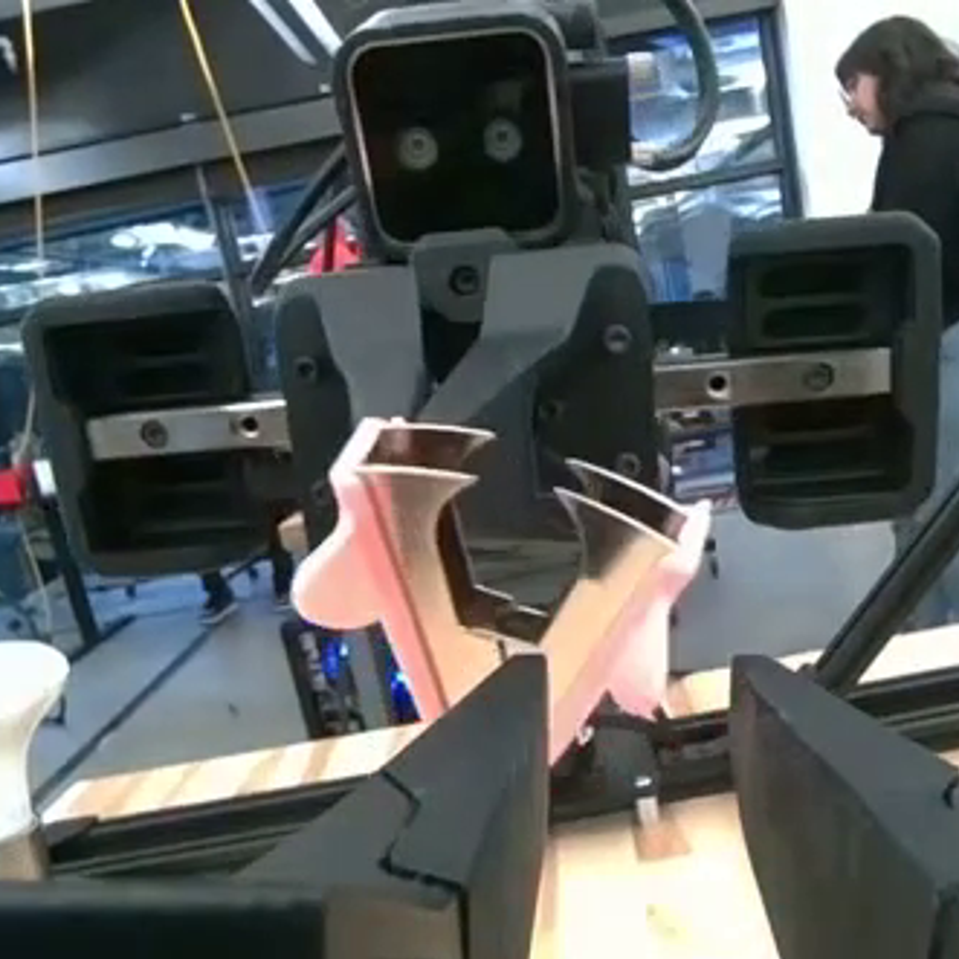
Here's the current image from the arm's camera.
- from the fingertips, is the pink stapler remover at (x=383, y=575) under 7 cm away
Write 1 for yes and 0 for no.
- 1
